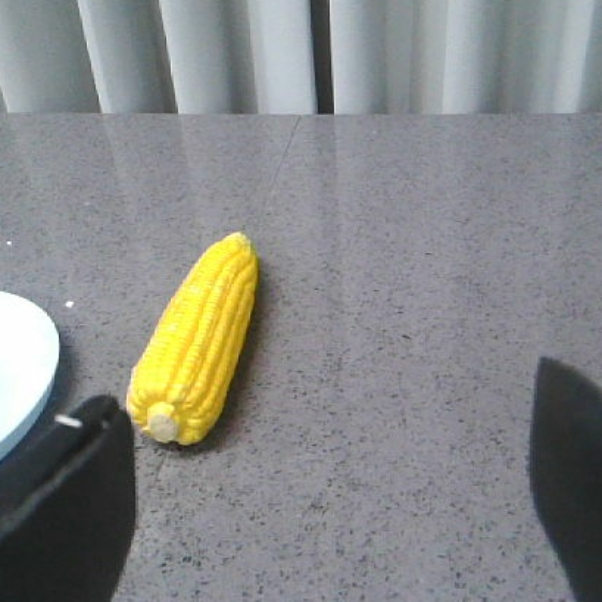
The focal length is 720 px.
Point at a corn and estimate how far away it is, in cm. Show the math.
Position in the image: (181, 377)
Edges: (159, 324), (240, 350)
Size in pixels = sqrt((240 - 159)^2 + (350 - 324)^2) = 85 px
True size: about 4.7 cm
Distance from the camera = focal length * true size / size in pixels = 720 * 4.7 / 85 = 39.8 cm
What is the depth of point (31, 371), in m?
0.427
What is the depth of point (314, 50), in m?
0.746
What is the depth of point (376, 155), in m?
0.673
